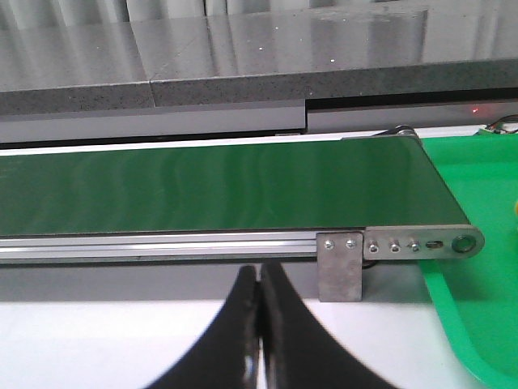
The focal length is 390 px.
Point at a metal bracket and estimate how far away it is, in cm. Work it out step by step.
Location: (338, 249)
Opposite edges: (318, 267), (361, 267)
Size in the image = 361 − 318 = 43 px
Physical size ≈ 3.2 cm
Distance from the camera = focal length × physical size / size in the image = 390 × 3.2 / 43 = 29.0 cm
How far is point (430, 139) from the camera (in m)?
0.48
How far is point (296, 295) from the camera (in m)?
0.09
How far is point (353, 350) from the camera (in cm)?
28.8
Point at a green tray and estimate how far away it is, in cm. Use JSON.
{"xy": [473, 291], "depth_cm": 31.5}
